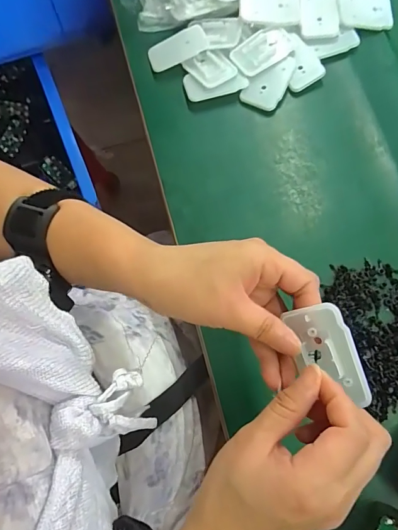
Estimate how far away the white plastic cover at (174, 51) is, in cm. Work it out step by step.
Endpoints: (150, 64), (205, 33)
Real span ≈ 7.3 cm
Apparent span = √((205 - 150)² + (64 - 33)²) = 63 px
Focal length ≈ 380 px
Depth = focal length · real span / apparent span = 380 · 7.3 / 63 = 44.0 cm
